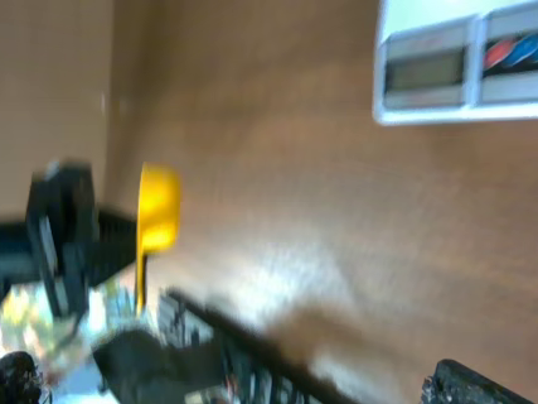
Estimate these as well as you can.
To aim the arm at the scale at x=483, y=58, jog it 15.8 cm right and 6.1 cm up.
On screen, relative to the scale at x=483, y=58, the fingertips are lower.
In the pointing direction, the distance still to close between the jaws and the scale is 21.4 cm.
